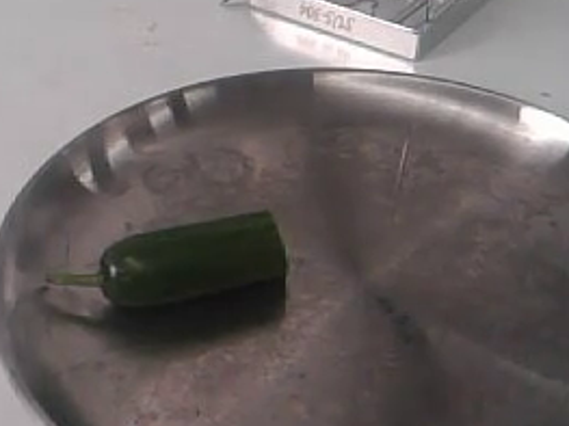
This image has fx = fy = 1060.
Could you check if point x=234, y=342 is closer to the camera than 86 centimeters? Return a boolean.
True
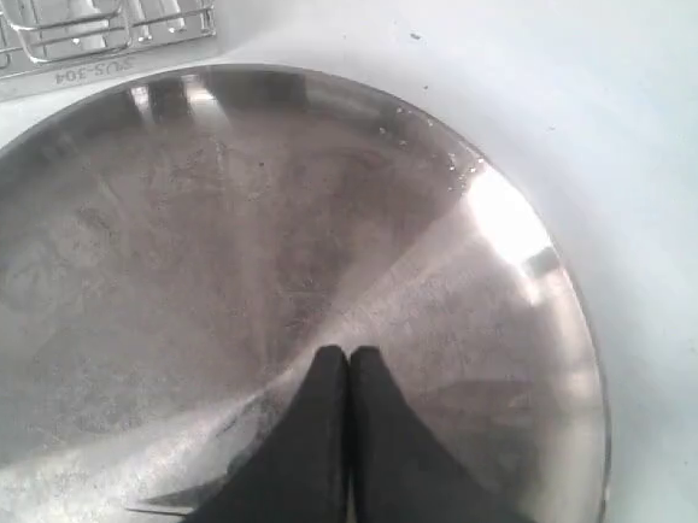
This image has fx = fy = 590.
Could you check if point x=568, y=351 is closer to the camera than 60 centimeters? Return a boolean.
True
